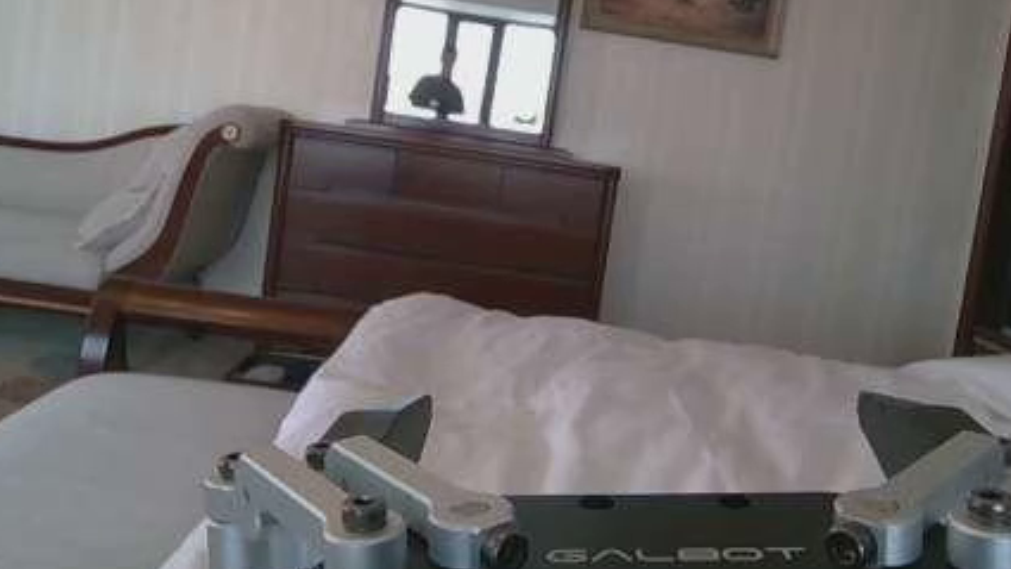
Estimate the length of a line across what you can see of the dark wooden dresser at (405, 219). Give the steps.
True span ≈ 113.9 cm
Opposite edges: (274, 206), (608, 241)
Apparent span = √((608 - 274)² + (241 - 206)²) = 336 px
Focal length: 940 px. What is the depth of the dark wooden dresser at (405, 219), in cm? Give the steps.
Depth = focal length × true span / apparent span = 940 × 113.9 / 336 = 318.6 cm
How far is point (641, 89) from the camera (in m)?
3.756
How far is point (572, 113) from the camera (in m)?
3.737
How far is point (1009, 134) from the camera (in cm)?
378.1
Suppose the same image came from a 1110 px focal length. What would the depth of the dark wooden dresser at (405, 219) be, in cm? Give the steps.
Depth = focal length × true span / apparent span = 1110 × 113.9 / 336 = 376.3 cm
